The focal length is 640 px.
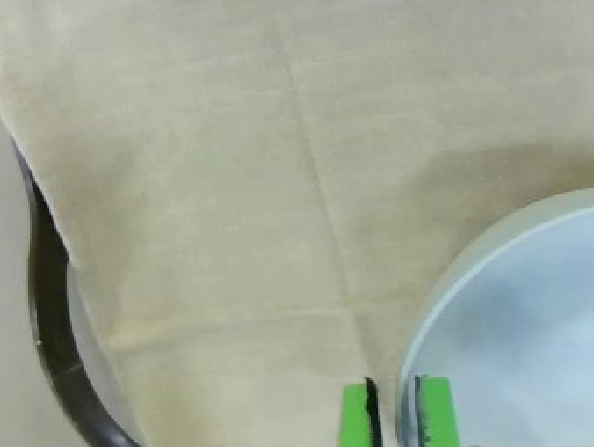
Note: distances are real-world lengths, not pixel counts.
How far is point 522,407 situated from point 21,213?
0.16 metres

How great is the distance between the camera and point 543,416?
0.17 meters

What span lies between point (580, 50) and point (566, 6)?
13 mm

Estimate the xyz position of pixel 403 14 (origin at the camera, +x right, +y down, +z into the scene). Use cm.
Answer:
(2.7, -5.4, 15.8)

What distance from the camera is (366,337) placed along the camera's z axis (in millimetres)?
190

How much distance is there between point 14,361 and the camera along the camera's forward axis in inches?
8.34

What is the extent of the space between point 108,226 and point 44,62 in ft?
0.17

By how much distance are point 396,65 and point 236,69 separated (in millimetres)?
43

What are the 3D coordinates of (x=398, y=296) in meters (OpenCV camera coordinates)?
(0.029, 0.022, 0.185)

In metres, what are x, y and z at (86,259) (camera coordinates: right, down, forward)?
(-0.065, 0.011, 0.191)

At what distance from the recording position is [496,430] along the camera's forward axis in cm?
17.5

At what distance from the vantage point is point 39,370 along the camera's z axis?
8.37 inches

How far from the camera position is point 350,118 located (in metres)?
0.17

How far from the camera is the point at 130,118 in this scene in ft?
0.57

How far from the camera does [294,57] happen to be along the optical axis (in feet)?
0.54

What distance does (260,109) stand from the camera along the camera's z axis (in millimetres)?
170

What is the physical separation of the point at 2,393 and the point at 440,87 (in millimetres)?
187

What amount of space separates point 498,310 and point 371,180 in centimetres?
4.9
